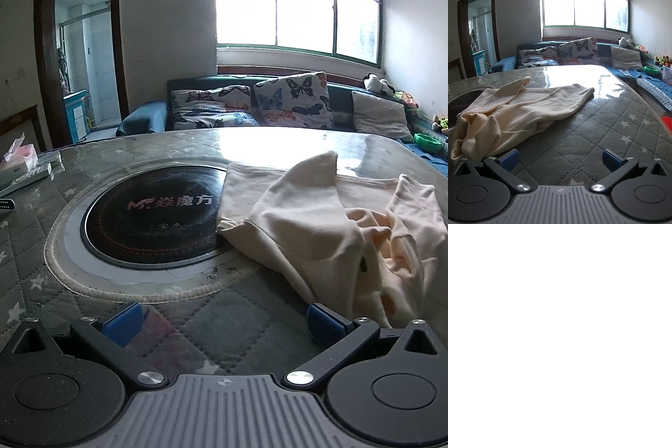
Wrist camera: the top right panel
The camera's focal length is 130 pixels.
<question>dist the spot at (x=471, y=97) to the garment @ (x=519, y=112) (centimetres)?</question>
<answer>approx. 28.5 centimetres</answer>
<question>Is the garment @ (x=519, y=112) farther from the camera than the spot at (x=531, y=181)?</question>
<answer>yes</answer>
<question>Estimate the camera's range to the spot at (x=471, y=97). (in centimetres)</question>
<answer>approx. 38.2 centimetres</answer>
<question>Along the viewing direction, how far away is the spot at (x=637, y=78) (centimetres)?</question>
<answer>approx. 142.6 centimetres</answer>
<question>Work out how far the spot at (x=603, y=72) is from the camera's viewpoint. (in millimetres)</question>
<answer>approx. 518 millimetres</answer>
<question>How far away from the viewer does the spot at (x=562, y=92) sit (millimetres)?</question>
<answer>approx. 319 millimetres</answer>
